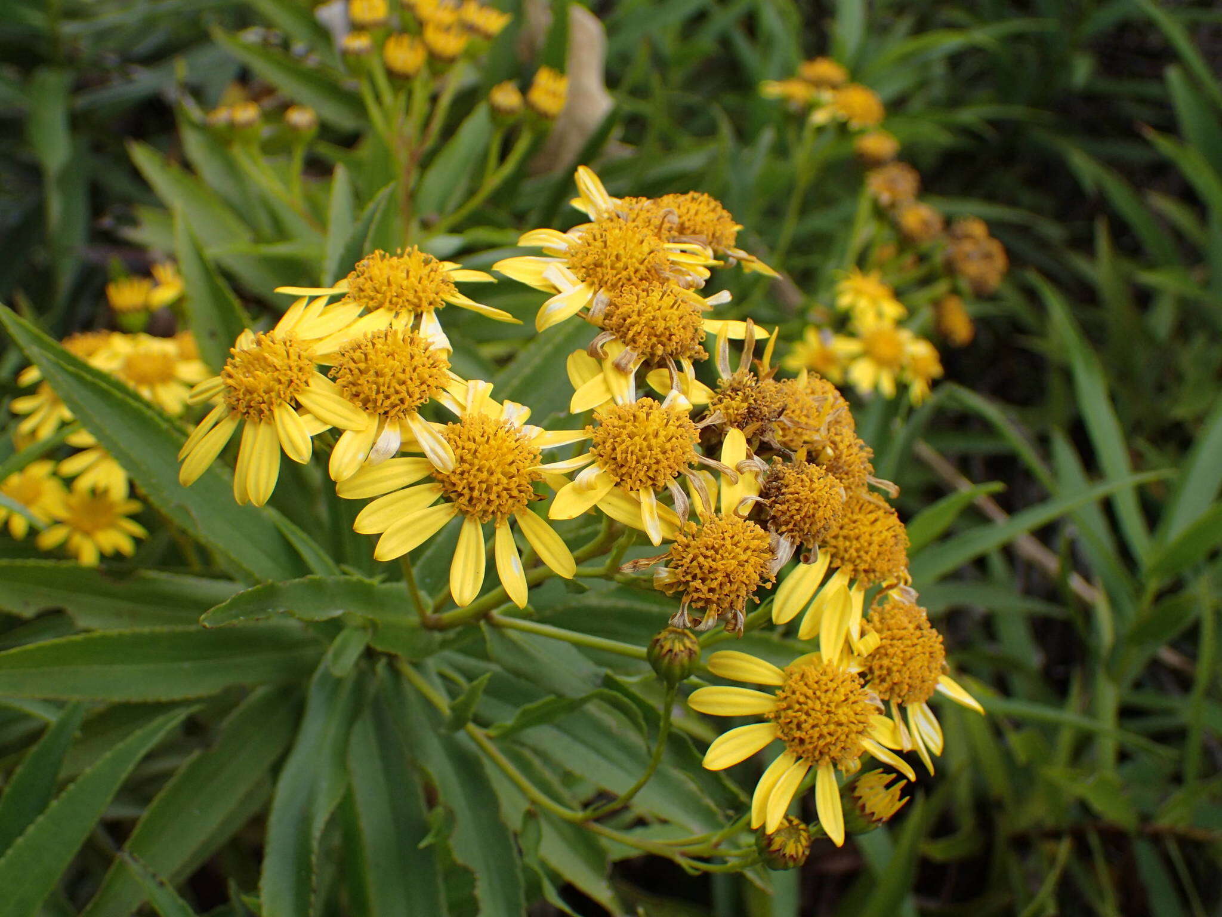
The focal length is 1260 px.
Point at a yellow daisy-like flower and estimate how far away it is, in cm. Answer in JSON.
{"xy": [471, 497], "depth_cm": 13.6}
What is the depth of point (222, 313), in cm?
17.8
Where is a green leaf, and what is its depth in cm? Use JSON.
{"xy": [1008, 531], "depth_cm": 21.6}
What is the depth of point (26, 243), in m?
0.266
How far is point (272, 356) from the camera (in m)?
0.135
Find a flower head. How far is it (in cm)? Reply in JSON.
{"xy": [803, 729], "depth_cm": 14.1}
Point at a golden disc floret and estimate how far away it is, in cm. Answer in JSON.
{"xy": [390, 372], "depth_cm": 13.6}
